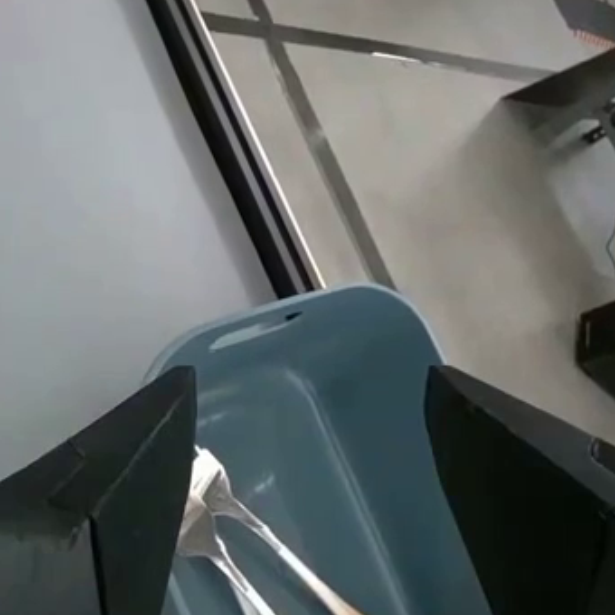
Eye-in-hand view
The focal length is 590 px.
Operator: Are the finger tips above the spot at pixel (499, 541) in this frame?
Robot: yes
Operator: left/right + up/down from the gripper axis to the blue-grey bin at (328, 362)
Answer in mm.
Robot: right 18 mm / down 77 mm
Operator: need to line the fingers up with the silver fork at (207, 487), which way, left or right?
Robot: left
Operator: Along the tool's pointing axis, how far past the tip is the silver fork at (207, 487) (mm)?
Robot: about 102 mm
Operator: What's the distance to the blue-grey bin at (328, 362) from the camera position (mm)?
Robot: about 288 mm
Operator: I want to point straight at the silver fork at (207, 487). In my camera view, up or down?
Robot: down
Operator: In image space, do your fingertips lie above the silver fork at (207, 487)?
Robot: yes
